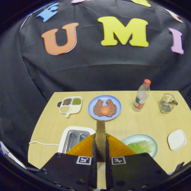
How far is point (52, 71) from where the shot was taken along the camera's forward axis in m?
0.65

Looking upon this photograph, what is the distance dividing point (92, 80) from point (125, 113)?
0.41 meters

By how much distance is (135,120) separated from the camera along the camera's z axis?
427mm

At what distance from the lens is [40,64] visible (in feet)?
1.92

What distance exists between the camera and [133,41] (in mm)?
441

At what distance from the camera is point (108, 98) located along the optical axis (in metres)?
0.57

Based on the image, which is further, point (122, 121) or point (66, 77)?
point (66, 77)

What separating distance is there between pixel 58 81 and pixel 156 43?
2.973ft

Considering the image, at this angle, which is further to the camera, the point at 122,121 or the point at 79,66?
the point at 79,66

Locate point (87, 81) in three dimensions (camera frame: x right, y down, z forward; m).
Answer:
(-0.066, -0.139, 0.725)

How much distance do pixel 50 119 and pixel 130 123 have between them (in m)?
0.50

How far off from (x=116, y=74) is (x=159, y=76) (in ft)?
1.39

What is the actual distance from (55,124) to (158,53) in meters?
0.94

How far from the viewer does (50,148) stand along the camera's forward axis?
0.32 meters

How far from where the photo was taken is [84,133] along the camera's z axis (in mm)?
256

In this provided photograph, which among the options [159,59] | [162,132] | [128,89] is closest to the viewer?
[162,132]

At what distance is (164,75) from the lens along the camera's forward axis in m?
0.59

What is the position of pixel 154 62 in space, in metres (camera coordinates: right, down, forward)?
(0.473, -0.314, 0.523)

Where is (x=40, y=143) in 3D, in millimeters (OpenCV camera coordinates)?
(-328, 316, 335)

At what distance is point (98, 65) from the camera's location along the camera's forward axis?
0.63m

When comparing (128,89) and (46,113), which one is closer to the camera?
(46,113)

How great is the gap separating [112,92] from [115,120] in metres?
0.27

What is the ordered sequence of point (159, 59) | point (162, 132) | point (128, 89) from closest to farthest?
1. point (162, 132)
2. point (159, 59)
3. point (128, 89)
